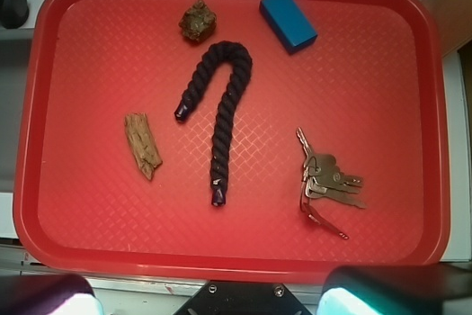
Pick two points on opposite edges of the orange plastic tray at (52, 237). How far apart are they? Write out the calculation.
Real size ≈ 40.8 cm
Edges: (23, 118), (445, 134)
Size in pixels = √((445 - 23)² + (134 - 118)²) = 422 px
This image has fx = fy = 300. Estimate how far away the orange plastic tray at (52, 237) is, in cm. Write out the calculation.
Distance = focal length · real size / size in pixels = 300 · 40.8 / 422 = 29.0 cm
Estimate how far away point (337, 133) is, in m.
0.28
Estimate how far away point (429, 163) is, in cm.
27.3
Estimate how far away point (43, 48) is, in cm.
28.9
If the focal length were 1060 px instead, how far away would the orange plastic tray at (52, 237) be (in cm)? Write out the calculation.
Distance = focal length · real size / size in pixels = 1060 · 40.8 / 422 = 102.5 cm
